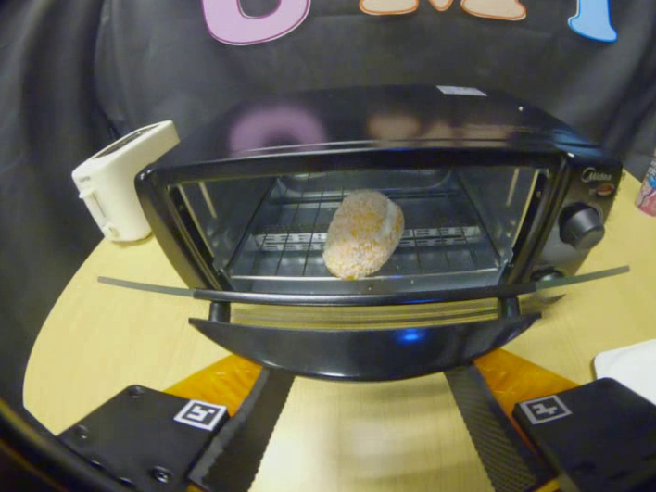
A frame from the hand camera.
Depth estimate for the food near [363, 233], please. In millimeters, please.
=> 219 millimeters
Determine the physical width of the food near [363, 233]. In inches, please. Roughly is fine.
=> 2 inches
